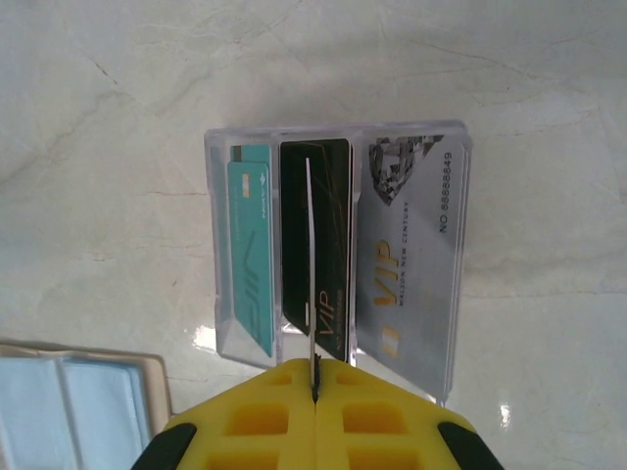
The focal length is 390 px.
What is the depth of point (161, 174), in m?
0.221
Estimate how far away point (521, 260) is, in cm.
17.7
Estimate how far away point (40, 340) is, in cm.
27.7
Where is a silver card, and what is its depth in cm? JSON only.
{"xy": [411, 255], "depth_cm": 13.4}
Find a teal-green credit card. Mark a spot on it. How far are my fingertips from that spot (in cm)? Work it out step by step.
Where the fingertips would meet: pixel (315, 381), depth ≈ 9.3 cm
Teal-green credit card: pixel (250, 250), depth ≈ 18.0 cm
Forward = object depth − fingertip depth = 18.0 − 9.3 = 8.7 cm
Right of the fingertips ≈ -2.9 cm
Down from the fingertips ≈ -2.9 cm
Total distance = √(forward² + right² + down²) = √(8.7² + (-2.9)² + (-2.9)²) = 9.6 cm
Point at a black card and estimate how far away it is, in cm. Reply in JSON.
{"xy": [333, 225], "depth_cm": 14.2}
